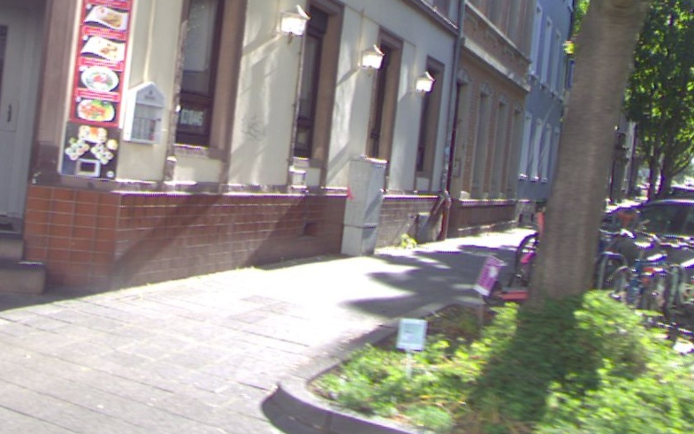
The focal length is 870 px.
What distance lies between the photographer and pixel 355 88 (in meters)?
13.3

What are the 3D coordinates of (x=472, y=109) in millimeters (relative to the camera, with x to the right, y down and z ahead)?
(2831, -2432, 21144)

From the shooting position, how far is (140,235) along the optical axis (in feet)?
25.6

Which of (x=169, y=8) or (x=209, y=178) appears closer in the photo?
(x=169, y=8)

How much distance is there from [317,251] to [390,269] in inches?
40.3

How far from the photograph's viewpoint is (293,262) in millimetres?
11311

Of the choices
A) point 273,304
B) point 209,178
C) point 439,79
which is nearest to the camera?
point 273,304

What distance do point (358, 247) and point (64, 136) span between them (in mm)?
6529

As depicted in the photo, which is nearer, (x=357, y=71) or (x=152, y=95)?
(x=152, y=95)

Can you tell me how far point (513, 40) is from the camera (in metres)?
25.3

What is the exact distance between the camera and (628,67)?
6676 mm

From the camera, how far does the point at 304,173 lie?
11648 millimetres

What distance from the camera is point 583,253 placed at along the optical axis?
6.68 m

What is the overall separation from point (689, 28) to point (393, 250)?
57.9 ft

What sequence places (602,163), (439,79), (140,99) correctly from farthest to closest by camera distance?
1. (439,79)
2. (140,99)
3. (602,163)

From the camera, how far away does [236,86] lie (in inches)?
372

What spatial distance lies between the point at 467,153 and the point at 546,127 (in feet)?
43.1

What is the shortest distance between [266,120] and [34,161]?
3.62 metres

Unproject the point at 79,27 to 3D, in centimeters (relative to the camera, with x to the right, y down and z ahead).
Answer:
(-230, -158, 722)

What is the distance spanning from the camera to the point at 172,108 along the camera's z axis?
26.9 feet

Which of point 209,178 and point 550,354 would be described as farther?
point 209,178

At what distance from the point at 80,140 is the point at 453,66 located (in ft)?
41.8

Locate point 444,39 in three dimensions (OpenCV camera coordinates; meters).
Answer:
(1.89, -3.42, 17.98)
